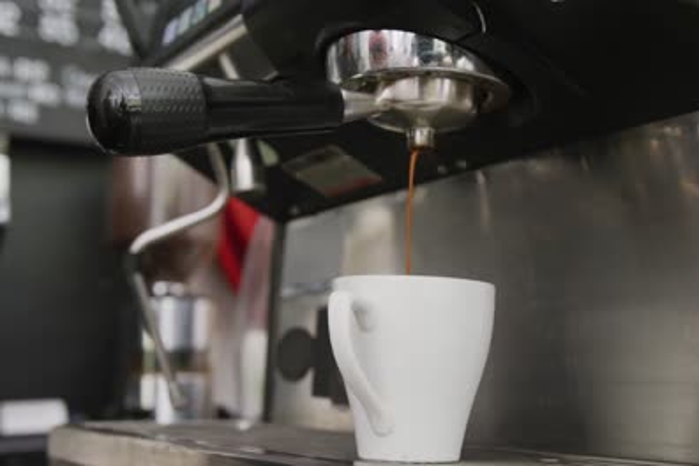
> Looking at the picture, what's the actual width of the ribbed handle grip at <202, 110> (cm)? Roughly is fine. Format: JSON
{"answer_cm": 3}
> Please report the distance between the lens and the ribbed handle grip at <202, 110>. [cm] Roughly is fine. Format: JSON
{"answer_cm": 69}
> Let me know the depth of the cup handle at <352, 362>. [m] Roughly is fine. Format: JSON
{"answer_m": 0.69}
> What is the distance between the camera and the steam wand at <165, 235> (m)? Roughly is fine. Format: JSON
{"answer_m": 1.02}
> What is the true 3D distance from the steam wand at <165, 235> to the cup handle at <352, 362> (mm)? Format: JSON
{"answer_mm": 362}
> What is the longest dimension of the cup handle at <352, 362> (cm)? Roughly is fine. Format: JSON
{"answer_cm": 7}
